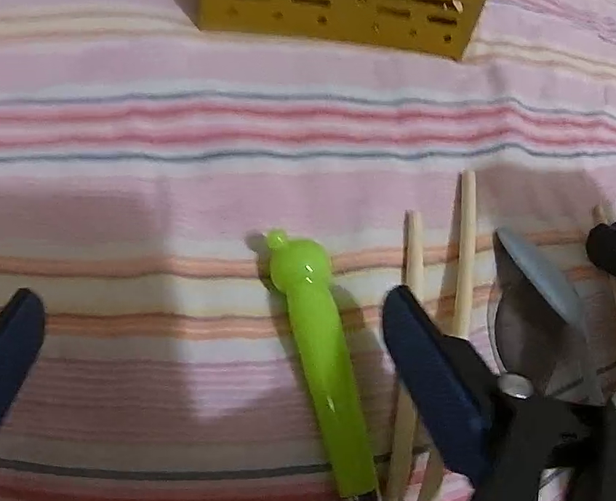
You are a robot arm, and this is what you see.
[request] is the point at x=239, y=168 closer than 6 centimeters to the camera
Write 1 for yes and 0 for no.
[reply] 0
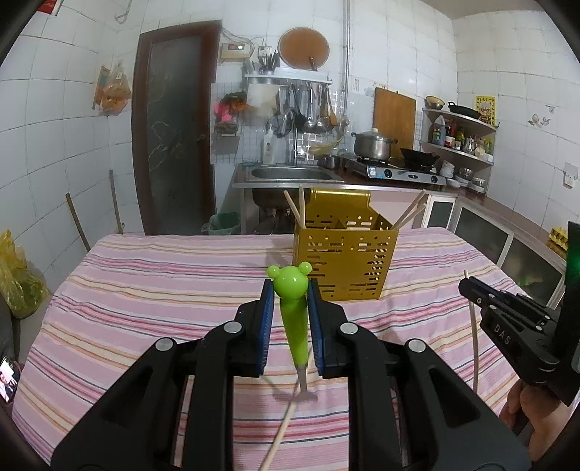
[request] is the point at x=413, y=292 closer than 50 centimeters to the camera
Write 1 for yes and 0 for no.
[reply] 1
